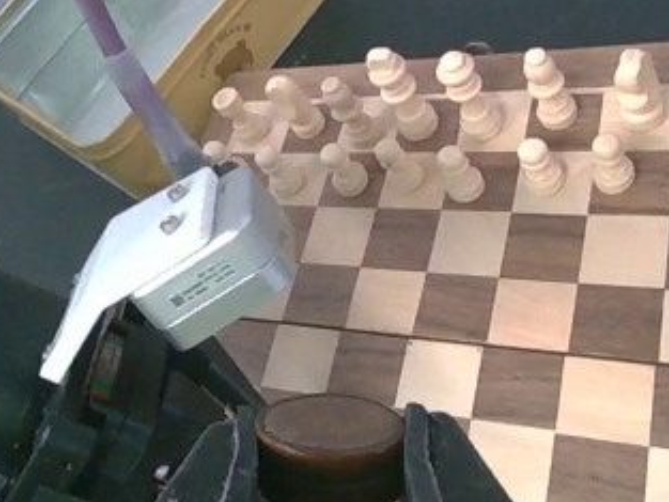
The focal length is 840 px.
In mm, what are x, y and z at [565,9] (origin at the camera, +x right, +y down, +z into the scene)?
(116, -122, 415)

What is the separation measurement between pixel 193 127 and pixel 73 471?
0.891 ft

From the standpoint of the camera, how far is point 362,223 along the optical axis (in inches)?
14.74

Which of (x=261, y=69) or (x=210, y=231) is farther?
(x=261, y=69)

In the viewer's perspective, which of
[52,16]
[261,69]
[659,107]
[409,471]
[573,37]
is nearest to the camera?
[409,471]

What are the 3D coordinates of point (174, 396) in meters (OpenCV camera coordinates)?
(-0.047, 0.042, 0.250)

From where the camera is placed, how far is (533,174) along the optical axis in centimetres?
33.5

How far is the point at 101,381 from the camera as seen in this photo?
232 mm

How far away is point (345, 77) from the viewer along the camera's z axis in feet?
1.38

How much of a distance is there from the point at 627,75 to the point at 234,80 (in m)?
0.22

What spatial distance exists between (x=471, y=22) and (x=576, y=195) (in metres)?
0.14

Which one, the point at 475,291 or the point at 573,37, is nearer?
the point at 475,291

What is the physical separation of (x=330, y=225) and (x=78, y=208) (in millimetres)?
194

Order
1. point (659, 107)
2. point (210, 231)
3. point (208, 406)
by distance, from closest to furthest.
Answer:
1. point (210, 231)
2. point (208, 406)
3. point (659, 107)

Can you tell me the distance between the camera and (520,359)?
12.43 inches

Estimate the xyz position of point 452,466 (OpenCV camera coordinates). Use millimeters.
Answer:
(11, 19, 79)

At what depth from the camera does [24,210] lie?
520 mm

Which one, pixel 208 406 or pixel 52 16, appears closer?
pixel 208 406

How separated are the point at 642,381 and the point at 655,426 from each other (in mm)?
16

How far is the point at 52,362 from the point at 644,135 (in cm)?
24.0

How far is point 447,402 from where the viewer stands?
0.32 meters

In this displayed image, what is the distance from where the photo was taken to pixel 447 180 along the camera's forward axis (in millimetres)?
350

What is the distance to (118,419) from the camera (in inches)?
9.01
